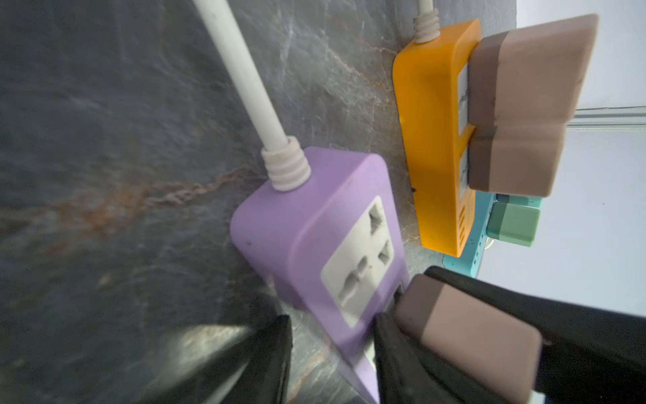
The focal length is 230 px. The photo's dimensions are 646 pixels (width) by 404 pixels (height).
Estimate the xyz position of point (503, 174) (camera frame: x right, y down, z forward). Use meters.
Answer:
(0.116, -0.015, 0.149)

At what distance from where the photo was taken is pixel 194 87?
0.199 ft

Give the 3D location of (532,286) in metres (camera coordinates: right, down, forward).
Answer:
(0.497, 0.199, 0.548)

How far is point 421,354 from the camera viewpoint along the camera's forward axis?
0.276ft

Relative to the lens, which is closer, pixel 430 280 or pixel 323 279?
pixel 323 279

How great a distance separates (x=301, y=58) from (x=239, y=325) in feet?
0.310

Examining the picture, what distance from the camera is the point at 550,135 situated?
12.5 cm

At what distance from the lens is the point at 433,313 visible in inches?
3.52

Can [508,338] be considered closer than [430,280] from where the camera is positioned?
Yes

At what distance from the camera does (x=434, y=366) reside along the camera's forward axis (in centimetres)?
8.0

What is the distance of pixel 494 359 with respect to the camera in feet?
0.245

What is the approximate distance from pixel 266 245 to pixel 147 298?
0.114 ft

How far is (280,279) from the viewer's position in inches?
2.40

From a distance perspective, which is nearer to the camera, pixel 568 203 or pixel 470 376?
pixel 470 376

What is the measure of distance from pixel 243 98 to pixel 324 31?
0.049 m

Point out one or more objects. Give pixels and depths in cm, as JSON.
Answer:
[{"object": "plug", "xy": [464, 336], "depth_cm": 8.1}]

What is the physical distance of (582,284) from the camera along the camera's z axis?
0.507 metres

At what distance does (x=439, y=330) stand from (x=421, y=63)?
0.115 metres
